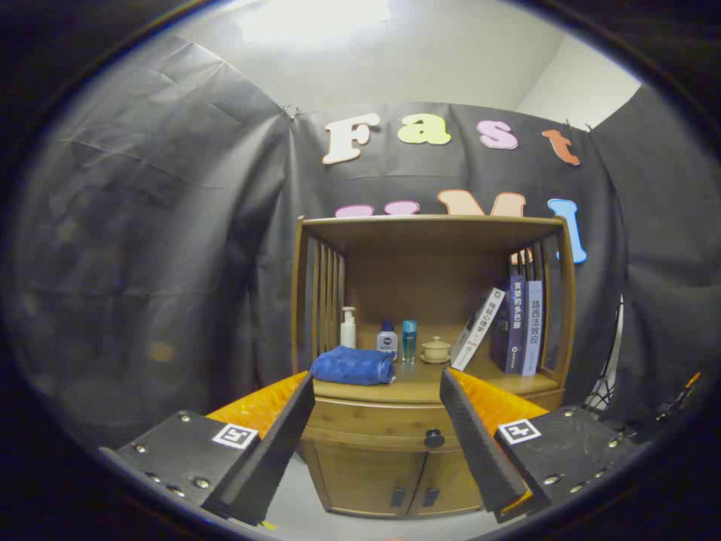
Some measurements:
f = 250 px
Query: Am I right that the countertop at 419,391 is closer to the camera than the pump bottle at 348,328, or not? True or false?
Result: True
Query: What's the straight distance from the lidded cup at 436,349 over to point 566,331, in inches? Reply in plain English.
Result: The vector from the lidded cup at 436,349 to point 566,331 has a length of 14in.
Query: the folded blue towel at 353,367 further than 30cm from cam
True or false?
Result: True
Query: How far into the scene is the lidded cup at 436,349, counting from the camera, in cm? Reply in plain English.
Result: The camera sees the lidded cup at 436,349 at a depth of 61cm.
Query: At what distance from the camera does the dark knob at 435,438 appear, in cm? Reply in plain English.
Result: From where the picture was taken, the dark knob at 435,438 is about 33cm away.
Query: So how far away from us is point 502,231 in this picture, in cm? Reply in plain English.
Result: From where the picture was taken, point 502,231 is about 46cm away.
